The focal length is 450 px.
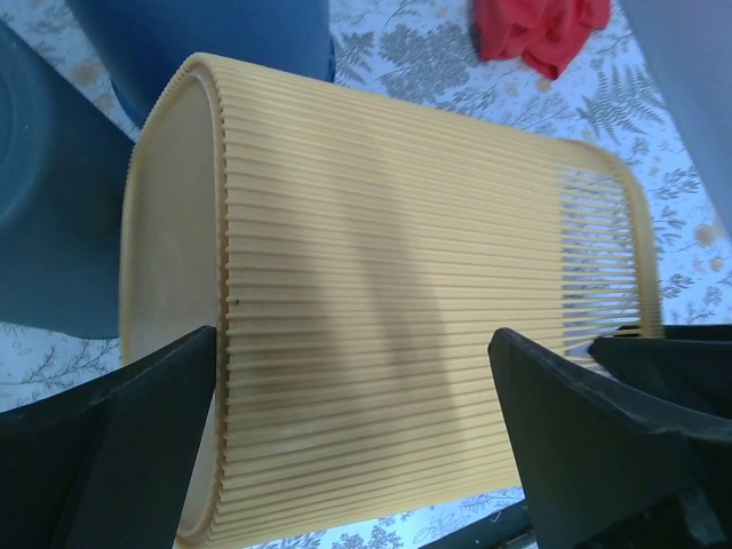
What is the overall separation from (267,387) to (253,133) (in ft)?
0.283

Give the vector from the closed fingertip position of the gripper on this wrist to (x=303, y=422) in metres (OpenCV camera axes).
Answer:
(-0.018, 0.029, -0.001)

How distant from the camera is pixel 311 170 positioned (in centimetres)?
16.1

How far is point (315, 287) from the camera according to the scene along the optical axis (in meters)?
0.154

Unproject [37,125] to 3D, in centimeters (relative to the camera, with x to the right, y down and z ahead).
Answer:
(-16.7, -7.8, 22.1)

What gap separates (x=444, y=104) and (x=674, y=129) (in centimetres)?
30.9

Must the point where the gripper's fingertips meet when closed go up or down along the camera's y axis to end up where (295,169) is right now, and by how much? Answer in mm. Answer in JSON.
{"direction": "up", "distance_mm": 58}

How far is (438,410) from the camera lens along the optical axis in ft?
0.568

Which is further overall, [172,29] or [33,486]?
[172,29]

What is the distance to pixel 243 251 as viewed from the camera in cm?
14.4

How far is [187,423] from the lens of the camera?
0.120m

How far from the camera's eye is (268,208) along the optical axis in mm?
150

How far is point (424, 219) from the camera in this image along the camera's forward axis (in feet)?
0.597

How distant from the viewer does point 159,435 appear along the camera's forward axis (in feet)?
0.341

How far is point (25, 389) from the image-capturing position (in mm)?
423

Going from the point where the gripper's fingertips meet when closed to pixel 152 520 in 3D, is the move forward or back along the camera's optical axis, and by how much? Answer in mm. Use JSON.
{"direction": "back", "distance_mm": 49}

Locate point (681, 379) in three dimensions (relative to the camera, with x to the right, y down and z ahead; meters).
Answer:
(0.170, 0.054, 0.240)

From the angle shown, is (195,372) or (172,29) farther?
(172,29)

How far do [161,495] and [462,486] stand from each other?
0.125m

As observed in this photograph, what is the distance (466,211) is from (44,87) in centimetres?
22.1

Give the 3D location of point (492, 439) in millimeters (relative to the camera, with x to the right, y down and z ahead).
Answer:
(52, 67, 186)

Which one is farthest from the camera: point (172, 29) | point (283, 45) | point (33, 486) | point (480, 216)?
point (283, 45)

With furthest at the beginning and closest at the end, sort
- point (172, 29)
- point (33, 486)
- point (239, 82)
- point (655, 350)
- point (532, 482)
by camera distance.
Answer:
1. point (172, 29)
2. point (655, 350)
3. point (239, 82)
4. point (532, 482)
5. point (33, 486)

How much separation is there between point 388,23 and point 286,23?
25.0cm

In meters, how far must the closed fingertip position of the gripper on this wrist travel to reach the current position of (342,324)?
0.010

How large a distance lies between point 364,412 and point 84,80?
512 mm

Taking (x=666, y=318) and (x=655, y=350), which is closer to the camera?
(x=655, y=350)
